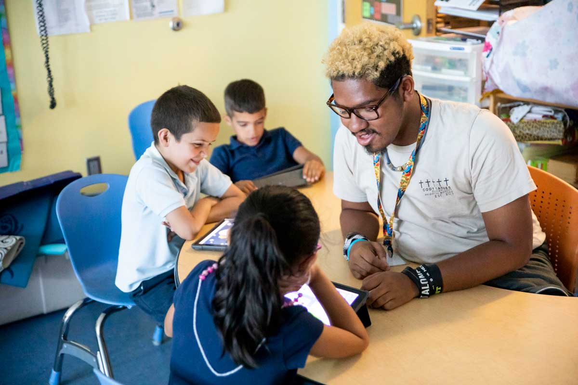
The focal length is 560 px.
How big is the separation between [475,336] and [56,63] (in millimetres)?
2418

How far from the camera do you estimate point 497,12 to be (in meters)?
2.74

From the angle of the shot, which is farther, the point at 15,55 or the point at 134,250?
the point at 15,55

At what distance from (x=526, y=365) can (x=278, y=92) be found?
266 cm

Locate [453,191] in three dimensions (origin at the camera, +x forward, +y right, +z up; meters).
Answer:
(1.49, 0.44, 0.00)

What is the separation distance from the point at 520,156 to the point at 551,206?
37 cm

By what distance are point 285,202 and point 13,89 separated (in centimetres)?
219

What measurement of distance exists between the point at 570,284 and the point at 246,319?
3.61 feet

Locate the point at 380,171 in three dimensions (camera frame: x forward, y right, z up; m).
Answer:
(1.58, 0.26, 0.06)

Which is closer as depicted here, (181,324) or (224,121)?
(181,324)

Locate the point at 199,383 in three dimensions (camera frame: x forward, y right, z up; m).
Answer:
(1.08, -0.17, -0.37)

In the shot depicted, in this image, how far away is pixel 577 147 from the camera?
2773 millimetres

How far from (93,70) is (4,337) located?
53.7 inches

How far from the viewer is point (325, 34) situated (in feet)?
11.7

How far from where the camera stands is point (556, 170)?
8.57 feet

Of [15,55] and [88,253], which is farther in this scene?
[15,55]

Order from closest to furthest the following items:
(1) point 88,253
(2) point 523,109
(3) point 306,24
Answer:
1. (1) point 88,253
2. (2) point 523,109
3. (3) point 306,24

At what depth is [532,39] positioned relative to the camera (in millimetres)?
2365

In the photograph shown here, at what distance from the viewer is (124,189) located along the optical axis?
214 cm

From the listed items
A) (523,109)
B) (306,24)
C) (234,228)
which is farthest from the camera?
(306,24)

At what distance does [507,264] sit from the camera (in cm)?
139

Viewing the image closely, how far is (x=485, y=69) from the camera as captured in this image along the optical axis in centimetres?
265

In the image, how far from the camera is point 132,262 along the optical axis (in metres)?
1.86
